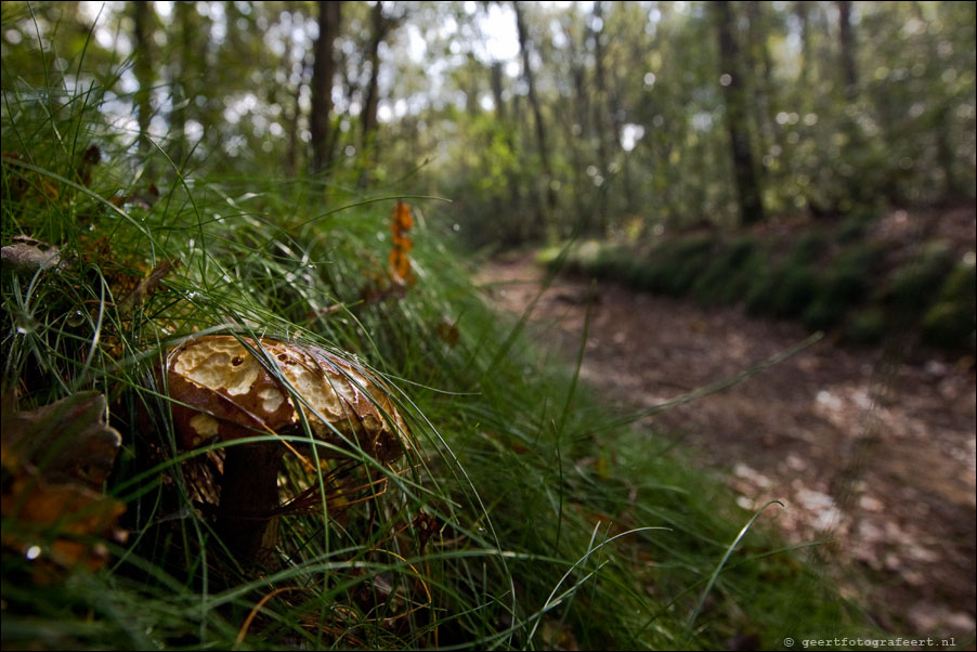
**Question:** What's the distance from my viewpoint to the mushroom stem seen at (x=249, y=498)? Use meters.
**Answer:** Looks like 0.272 m.

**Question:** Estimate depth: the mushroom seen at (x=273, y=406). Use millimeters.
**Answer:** 254 mm, roughly.

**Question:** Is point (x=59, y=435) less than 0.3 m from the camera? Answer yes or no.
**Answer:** yes

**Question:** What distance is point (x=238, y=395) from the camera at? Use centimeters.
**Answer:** The camera is 25.3 cm from point (x=238, y=395).

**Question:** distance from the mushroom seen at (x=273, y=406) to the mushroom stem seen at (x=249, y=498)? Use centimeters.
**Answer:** Roughly 4.9 cm in a straight line.

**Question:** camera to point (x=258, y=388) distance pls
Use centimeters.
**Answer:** That's 25.6 cm.

